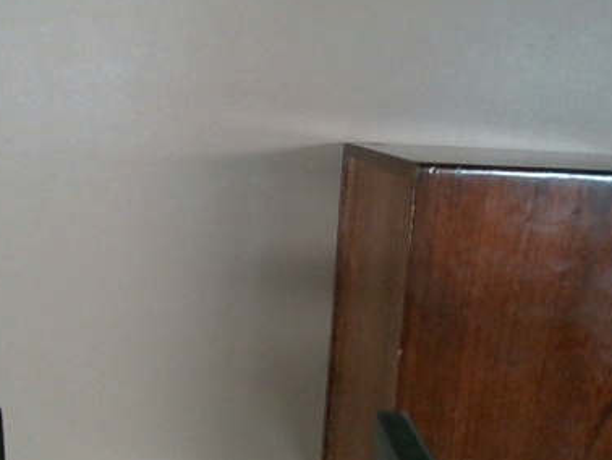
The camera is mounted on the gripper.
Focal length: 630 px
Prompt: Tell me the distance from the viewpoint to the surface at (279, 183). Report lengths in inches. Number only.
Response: 22.5

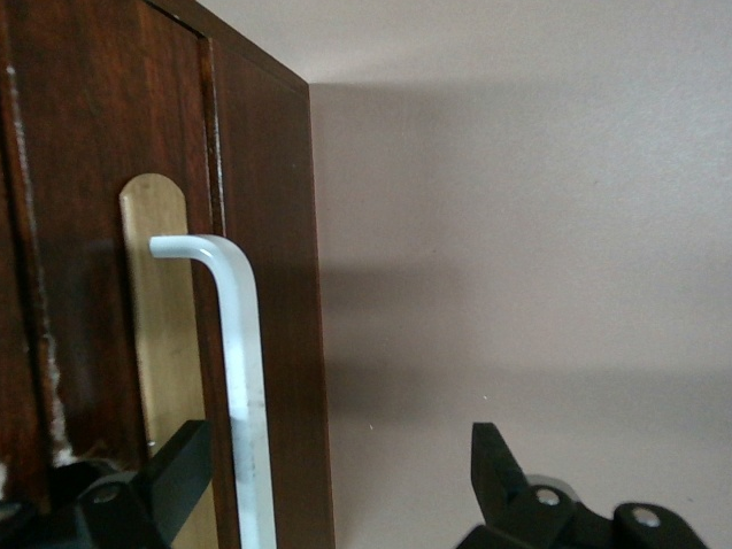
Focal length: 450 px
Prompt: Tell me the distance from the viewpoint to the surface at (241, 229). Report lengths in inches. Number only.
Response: 8.0

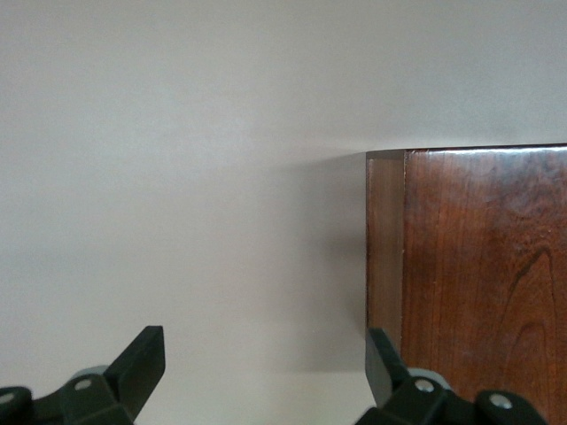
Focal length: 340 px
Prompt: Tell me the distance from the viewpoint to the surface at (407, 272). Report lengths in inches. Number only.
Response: 15.5

